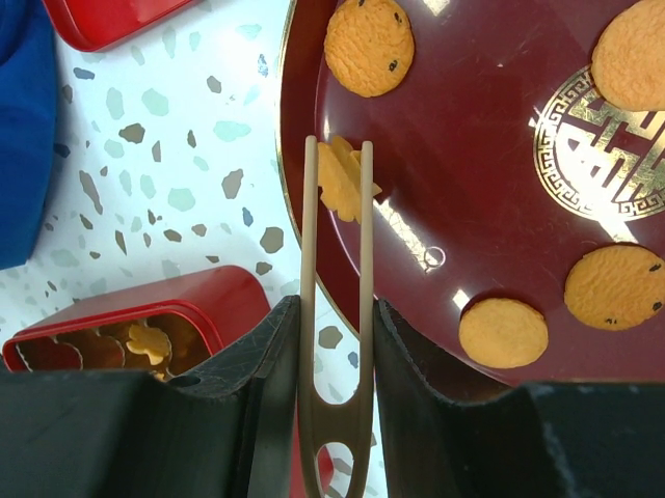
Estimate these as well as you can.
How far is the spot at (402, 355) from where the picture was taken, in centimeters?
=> around 9.1 cm
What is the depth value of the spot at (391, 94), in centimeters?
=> around 19.3 cm
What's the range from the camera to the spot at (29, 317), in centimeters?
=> around 35.5 cm
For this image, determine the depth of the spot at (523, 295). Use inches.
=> around 8.1 in
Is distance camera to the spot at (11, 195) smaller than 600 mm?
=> yep
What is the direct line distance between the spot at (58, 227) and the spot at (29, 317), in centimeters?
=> around 11.1 cm
